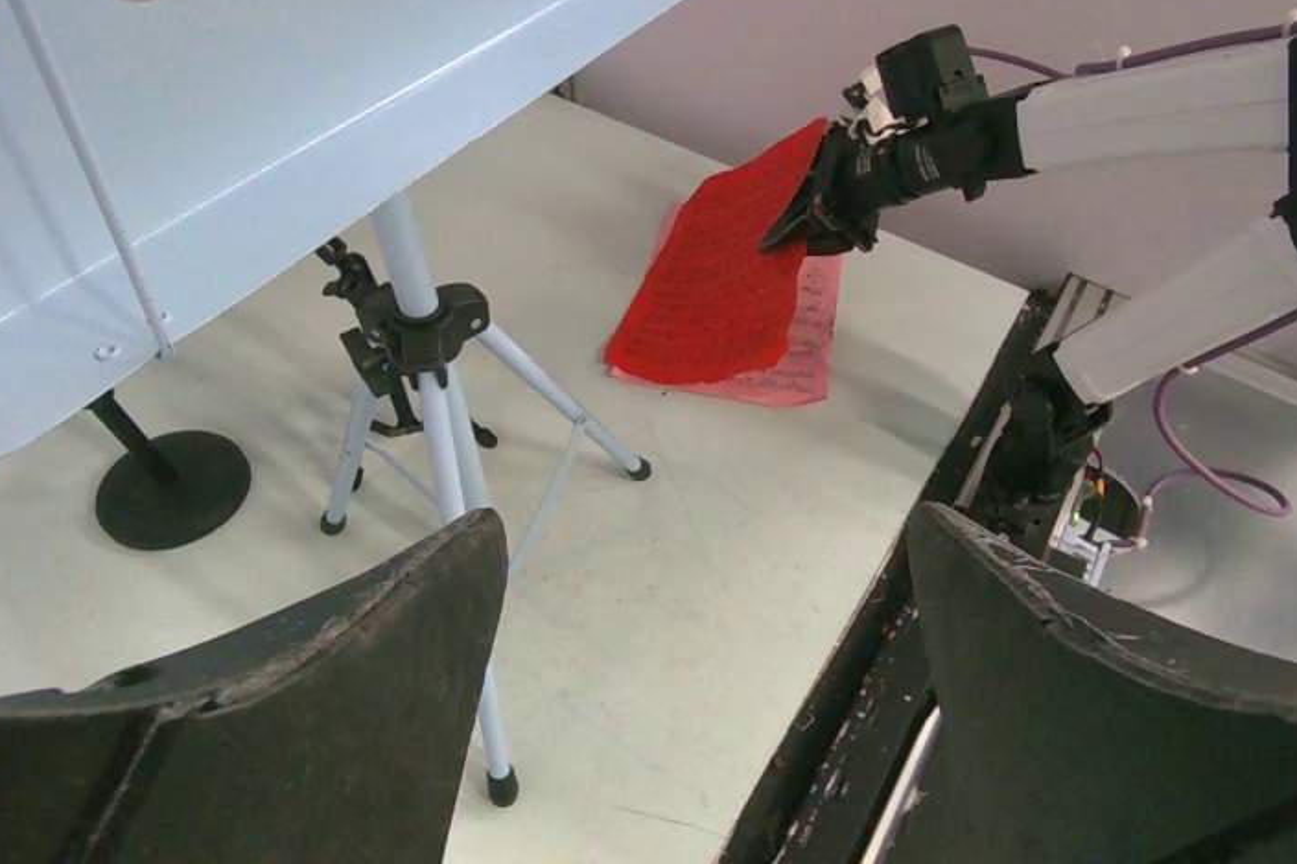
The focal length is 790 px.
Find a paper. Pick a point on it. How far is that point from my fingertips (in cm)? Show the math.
Where the fingertips would meet: pixel (699, 519), depth ≈ 14.9 cm
Paper: pixel (706, 321), depth ≈ 80.5 cm
Forward = object depth − fingertip depth = 80.5 − 14.9 = 65.6 cm
Right of the fingertips ≈ 0.0 cm
Down from the fingertips ≈ -12.3 cm
Distance = √(forward² + right² + down²) = √(65.6² + 0.0² + (-12.3)²) = 66.7 cm
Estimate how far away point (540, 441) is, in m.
0.71
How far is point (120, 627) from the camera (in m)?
0.58
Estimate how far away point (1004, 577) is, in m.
0.10
